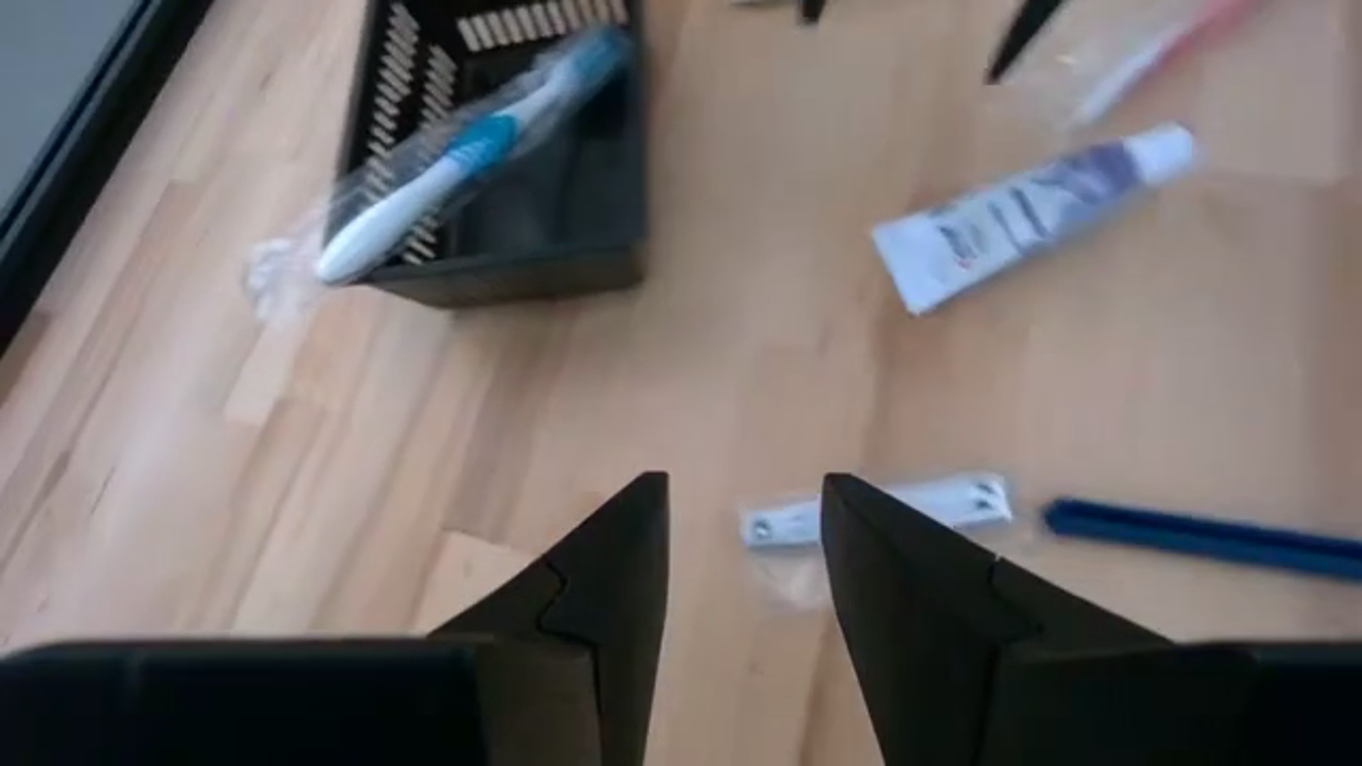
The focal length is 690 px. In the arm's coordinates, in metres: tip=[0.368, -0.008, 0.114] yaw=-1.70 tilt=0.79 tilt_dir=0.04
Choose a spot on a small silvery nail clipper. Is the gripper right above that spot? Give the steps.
Small silvery nail clipper: at (956, 501)
Where the gripper would land: (787, 603)
Error right in the image ≈ 0.051 m
Error up in the image ≈ 0.025 m
Image right, in the arm's axes = (cos(yaw), sin(yaw)) = (cos(-1.70), sin(-1.70)) = (-0.129, -0.992)
Image up, in the arm's axes = (-sin(yaw), cos(yaw)) = (0.992, -0.129)
Move = error right × image right + error up × image up = 0.051 × (-0.129, -0.992) + 0.025 × (0.992, -0.129) = (0.018, -0.054) m
New position = tip + move = (0.368, -0.008) + (0.018, -0.054) = (0.386, -0.062) m
Distance to move = √(0.018² + (-0.054)²) = 0.057 m
Lined up (within 0.02 m)? 0.057 ≥ 0.02, so no
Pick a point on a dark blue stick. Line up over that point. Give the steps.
Dark blue stick: at (1203, 539)
Where the gripper would land: (787, 603)
Error right in the image ≈ 0.117 m
Error up in the image ≈ 0.012 m
Image right, in the arm's axes = (cos(yaw), sin(yaw)) = (cos(-1.70), sin(-1.70)) = (-0.129, -0.992)
Image up, in the arm's axes = (-sin(yaw), cos(yaw)) = (0.992, -0.129)
Move = error right × image right + error up × image up = 0.117 × (-0.129, -0.992) + 0.012 × (0.992, -0.129) = (-0.003, -0.118) m
New position = tip + move = (0.368, -0.008) + (-0.003, -0.118) = (0.365, -0.126) m
Distance to move = √((-0.003)² + (-0.118)²) = 0.118 m
Lined up before the move (within 0.02 m)? 0.118 ≥ 0.02, so no
